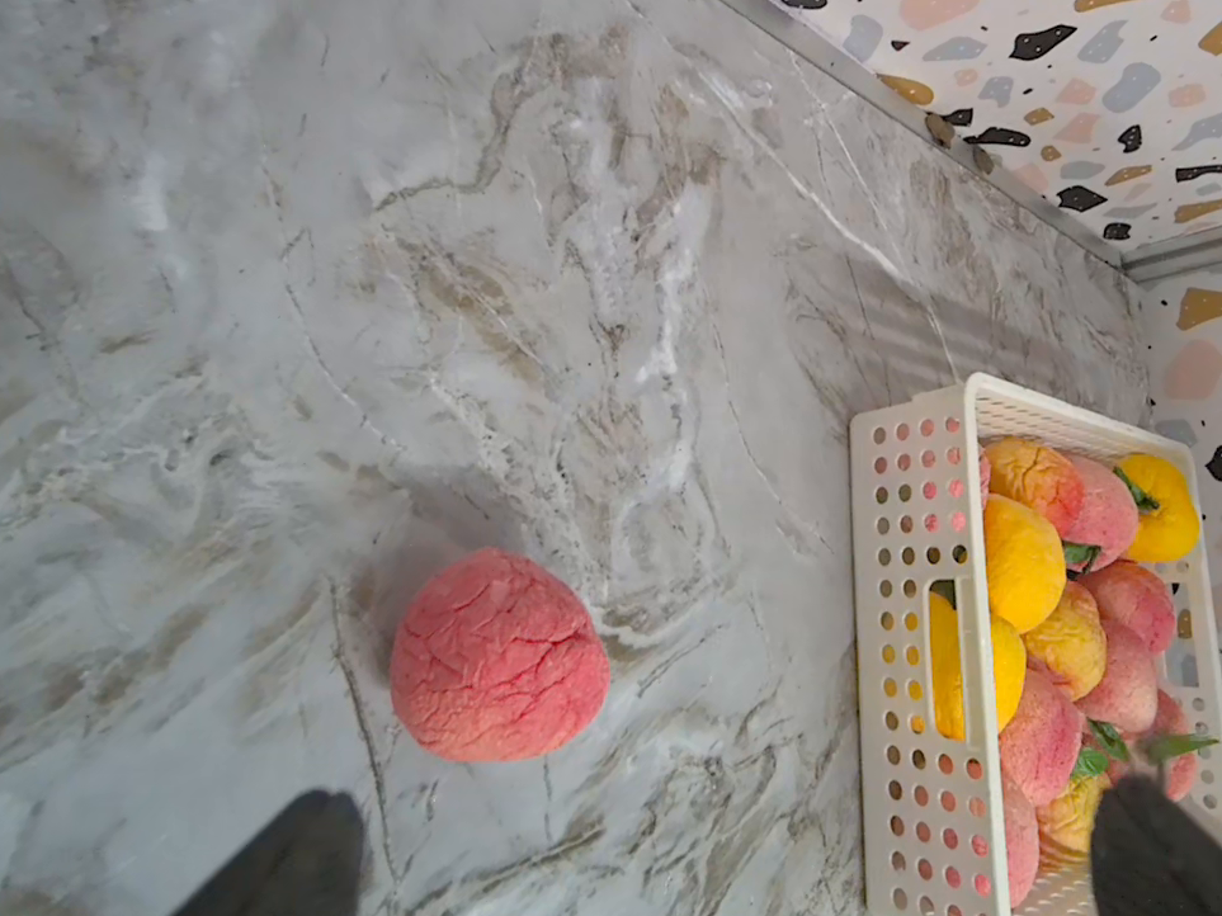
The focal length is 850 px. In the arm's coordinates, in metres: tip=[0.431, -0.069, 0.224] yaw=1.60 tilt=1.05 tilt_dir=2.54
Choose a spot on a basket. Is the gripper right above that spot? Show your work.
Basket: at (906, 503)
Spot straight below the gripper: (184, 715)
Gap right in the picture: about 0.295 m
Gap up in the picture: about 0.076 m
Picture right, in the arm's axes = (cos(yaw), sin(yaw)) = (cos(1.60), sin(1.60)) = (-0.029, 1.000)
Picture up, in the arm's axes = (-sin(yaw), cos(yaw)) = (-1.000, -0.029)
Move = gap right * picture right + gap up * picture up = 0.295 * (-0.029, 1.000) + 0.076 * (-1.000, -0.029) = (-0.085, 0.293) m
Target = tip + move = (0.431, -0.069) + (-0.085, 0.293) = (0.346, 0.224) m
Length of the move = sqrt((-0.085)^2 + 0.293^2) = 0.305 m
Lined up (within 0.02 m)? 0.305 >= 0.02, so no
